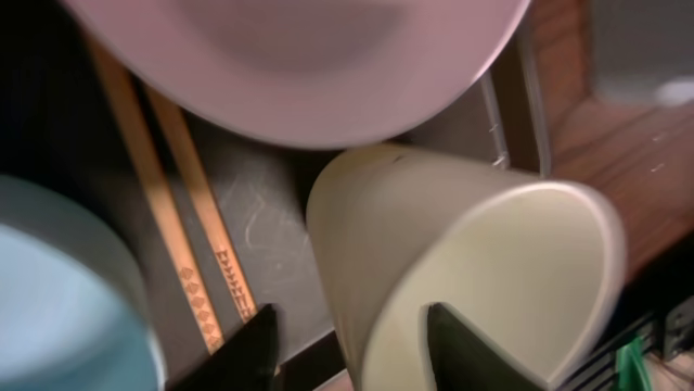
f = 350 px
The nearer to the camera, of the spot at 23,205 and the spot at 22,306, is the spot at 23,205.
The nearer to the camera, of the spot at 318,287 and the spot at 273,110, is the spot at 273,110.
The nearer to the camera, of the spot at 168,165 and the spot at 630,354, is the spot at 168,165.
